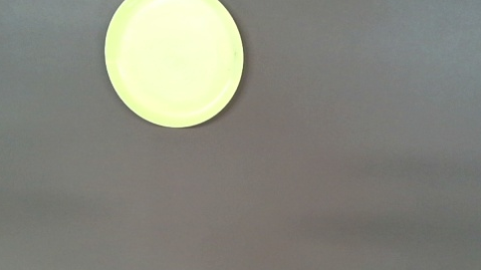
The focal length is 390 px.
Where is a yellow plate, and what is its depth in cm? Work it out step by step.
Location: (174, 56)
Endpoints: (105, 54), (242, 54)
Apparent span = 242 - 105 = 137 px
Actual span: about 18.4 cm
Distance from the camera = focal length * actual span / apparent span = 390 * 18.4 / 137 = 52.4 cm
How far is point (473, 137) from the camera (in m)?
0.55
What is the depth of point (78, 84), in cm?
54.0
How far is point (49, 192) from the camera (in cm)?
59.5
